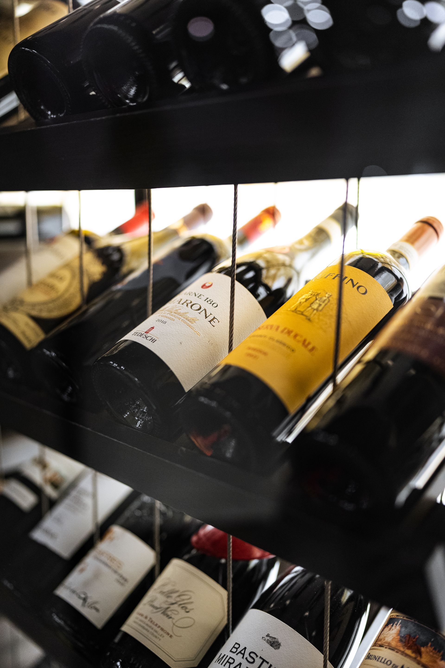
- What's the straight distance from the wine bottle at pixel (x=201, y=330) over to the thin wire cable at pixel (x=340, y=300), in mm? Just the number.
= 128
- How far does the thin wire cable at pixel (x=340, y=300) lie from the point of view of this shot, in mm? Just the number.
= 415
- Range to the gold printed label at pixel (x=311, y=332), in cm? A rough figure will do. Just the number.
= 45
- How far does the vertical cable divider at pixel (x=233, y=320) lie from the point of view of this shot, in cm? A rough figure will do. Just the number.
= 49
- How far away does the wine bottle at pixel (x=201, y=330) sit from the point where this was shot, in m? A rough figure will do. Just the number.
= 0.51
